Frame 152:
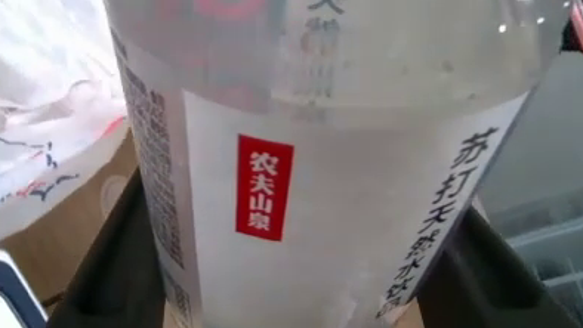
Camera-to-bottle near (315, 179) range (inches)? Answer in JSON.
{"result_in": 2.3}
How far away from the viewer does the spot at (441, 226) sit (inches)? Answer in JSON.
{"result_in": 2.9}
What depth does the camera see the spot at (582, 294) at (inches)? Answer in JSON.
{"result_in": 87.3}
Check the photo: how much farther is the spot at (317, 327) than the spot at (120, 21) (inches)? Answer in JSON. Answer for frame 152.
{"result_in": 1.0}
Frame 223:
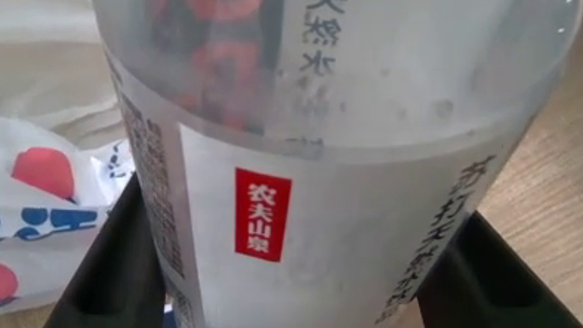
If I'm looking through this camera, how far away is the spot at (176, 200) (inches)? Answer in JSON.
{"result_in": 2.6}
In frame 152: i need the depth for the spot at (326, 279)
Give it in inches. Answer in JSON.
{"result_in": 2.9}
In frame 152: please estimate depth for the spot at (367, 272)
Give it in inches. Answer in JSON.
{"result_in": 3.0}
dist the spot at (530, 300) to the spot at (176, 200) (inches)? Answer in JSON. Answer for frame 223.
{"result_in": 2.4}
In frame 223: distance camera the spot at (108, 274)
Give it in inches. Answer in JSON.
{"result_in": 3.2}
